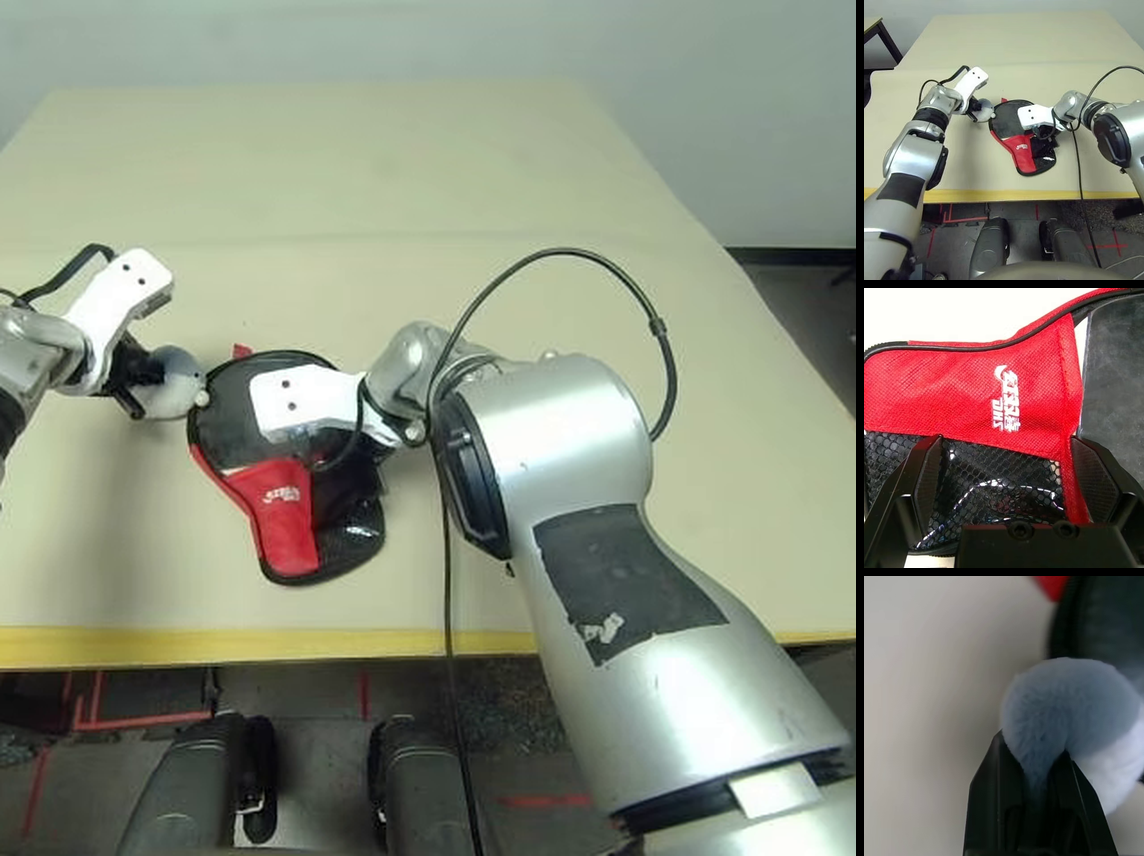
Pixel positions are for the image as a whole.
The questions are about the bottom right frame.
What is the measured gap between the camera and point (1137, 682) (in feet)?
0.635

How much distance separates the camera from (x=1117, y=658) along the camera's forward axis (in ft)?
0.648

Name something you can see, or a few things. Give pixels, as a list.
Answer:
- fluffy grey-white ball [1072, 712]

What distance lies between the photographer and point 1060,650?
0.668 ft

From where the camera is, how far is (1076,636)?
0.667 feet

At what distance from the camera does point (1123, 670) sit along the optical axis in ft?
0.643

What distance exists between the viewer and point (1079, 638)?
0.203 metres
